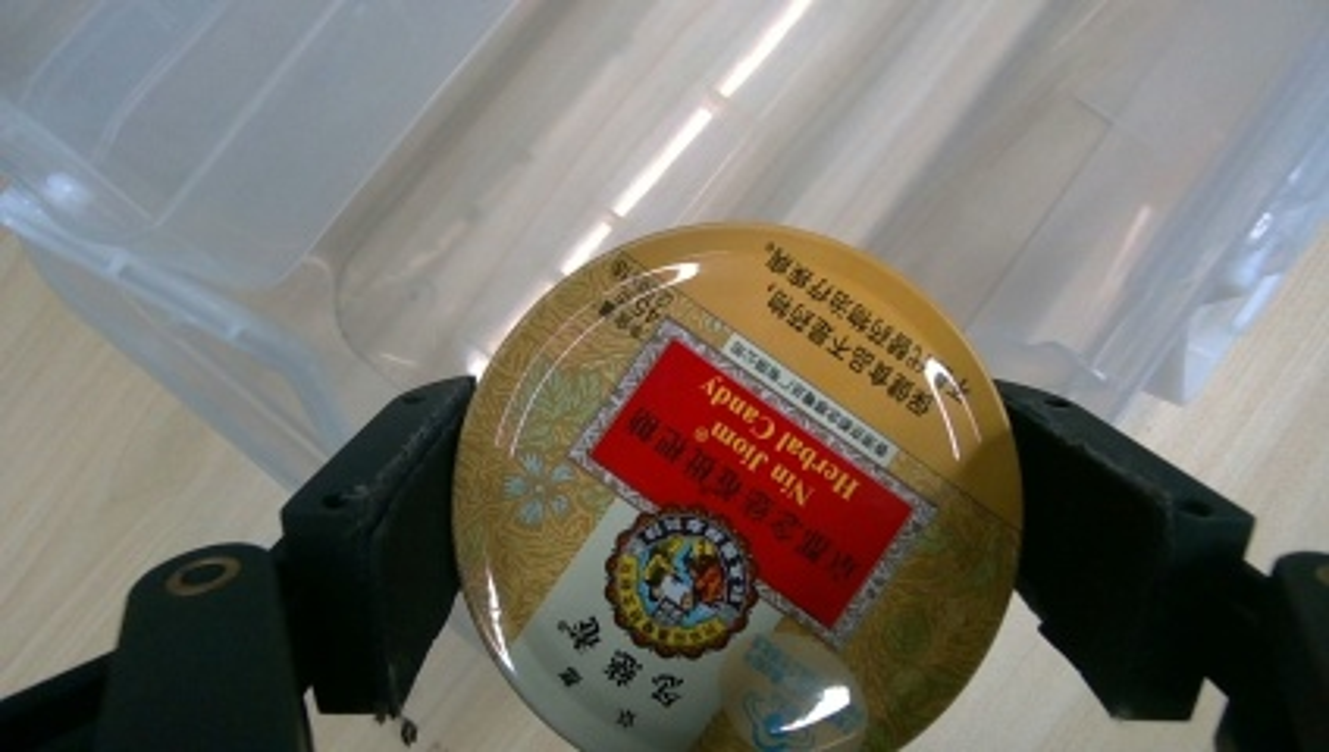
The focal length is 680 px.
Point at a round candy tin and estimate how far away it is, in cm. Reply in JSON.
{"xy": [735, 515], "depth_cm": 7.9}
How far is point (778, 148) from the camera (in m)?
0.23
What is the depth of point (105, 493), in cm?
21.6
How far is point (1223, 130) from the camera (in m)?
0.23
